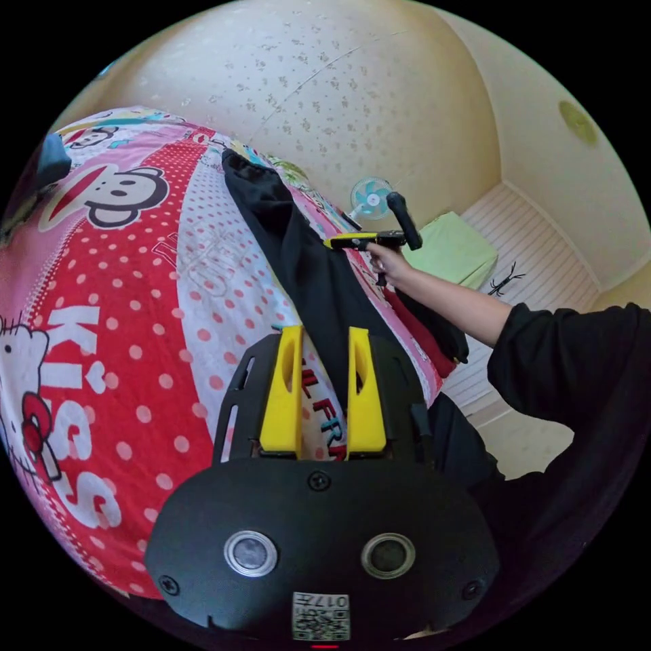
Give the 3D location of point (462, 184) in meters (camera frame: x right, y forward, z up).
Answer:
(1.654, 1.568, 1.821)

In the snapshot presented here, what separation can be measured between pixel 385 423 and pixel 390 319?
18.33 inches

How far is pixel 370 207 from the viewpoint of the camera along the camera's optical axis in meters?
1.382

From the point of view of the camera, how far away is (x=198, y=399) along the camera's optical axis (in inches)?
3.36

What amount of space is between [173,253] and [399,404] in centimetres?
19.7

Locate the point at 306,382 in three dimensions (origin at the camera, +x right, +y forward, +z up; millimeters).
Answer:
(-19, 161, -44)

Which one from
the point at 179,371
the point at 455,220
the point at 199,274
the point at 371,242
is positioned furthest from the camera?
the point at 455,220

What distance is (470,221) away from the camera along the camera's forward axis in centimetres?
190.6

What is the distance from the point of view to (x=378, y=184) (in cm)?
124.2

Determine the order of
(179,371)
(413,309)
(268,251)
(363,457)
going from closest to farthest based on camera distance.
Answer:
1. (363,457)
2. (179,371)
3. (268,251)
4. (413,309)

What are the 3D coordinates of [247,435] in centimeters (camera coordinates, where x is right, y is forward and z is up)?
(-3.0, 6.2, -3.9)

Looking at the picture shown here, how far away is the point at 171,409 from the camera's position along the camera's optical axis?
0.071 metres

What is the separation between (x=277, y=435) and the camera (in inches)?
2.52

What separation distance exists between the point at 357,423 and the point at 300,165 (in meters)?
1.672

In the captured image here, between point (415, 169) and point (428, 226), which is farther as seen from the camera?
point (428, 226)

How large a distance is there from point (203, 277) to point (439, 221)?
107.17 inches

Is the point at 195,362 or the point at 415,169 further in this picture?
the point at 415,169

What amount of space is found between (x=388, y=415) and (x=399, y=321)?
0.542 metres

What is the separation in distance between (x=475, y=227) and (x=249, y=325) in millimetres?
2992

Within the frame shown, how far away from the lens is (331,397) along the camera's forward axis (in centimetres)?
17.3

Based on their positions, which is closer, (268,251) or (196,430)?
(196,430)

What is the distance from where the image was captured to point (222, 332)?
12.2 cm

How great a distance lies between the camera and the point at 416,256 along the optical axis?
2059mm
